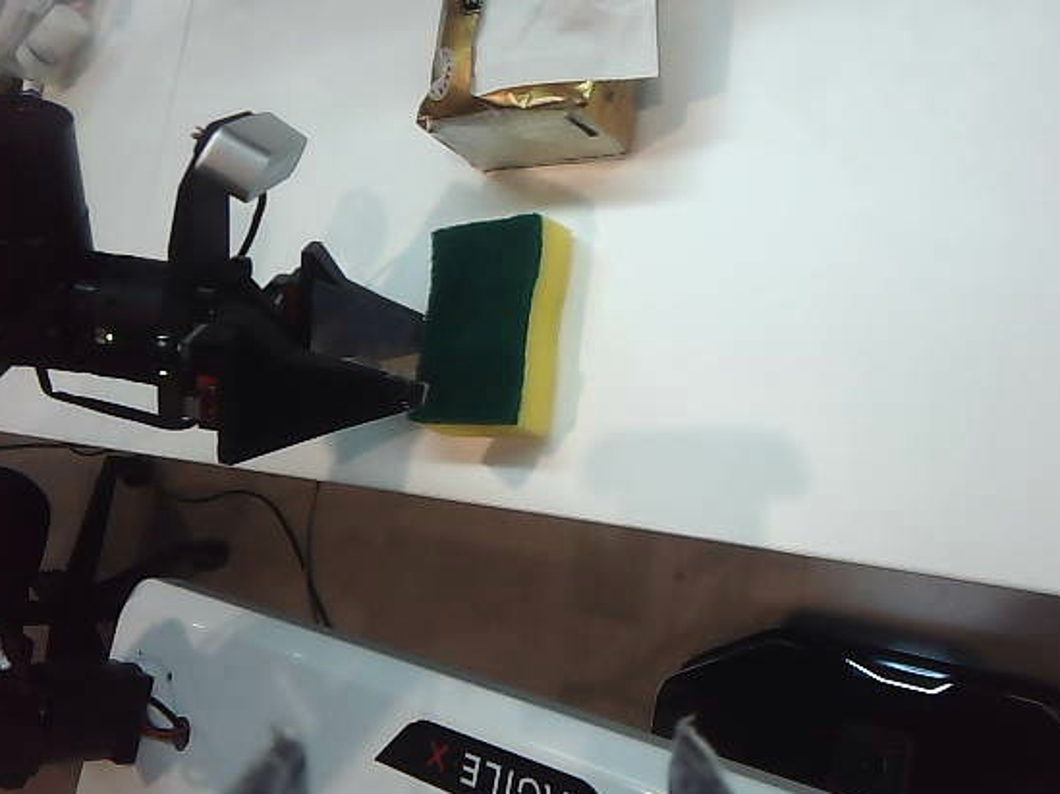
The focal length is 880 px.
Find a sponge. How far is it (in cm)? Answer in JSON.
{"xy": [497, 271], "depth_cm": 42.3}
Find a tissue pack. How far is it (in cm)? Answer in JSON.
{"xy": [574, 120], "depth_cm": 39.9}
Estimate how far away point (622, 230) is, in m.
0.42
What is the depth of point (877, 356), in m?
0.34
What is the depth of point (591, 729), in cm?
38.7
